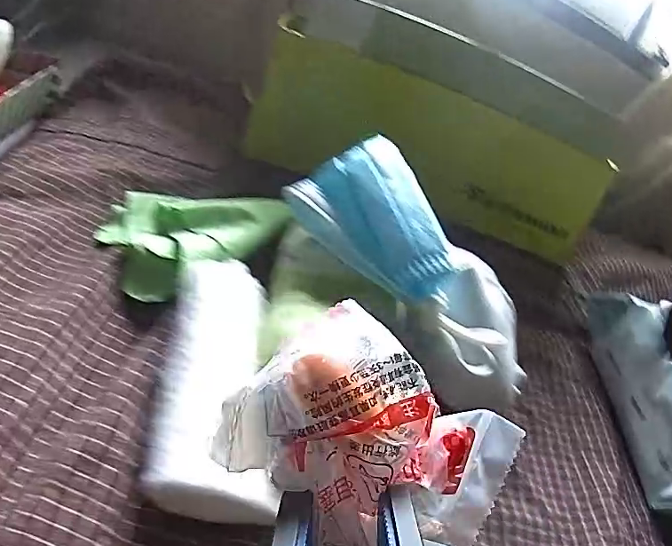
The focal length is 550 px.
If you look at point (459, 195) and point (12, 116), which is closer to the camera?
point (12, 116)

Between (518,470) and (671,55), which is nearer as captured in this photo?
(518,470)

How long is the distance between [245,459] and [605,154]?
374 mm

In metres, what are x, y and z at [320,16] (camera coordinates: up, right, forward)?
(0.167, -0.010, 0.327)

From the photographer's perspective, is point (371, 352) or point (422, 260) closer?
point (371, 352)

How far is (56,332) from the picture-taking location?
0.19m

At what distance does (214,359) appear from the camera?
0.605ft

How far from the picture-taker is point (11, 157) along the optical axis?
0.922 ft

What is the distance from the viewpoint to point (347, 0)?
0.32 metres

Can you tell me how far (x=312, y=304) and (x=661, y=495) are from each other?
0.21m

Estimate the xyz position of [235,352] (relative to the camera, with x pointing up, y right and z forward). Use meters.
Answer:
(-0.027, -0.036, 0.190)

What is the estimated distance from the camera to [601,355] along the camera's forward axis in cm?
31.6

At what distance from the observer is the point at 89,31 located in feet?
1.74

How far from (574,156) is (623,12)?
1.046ft

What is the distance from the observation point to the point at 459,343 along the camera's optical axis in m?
0.22

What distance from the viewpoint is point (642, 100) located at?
21.82 inches

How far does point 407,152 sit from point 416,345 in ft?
0.64
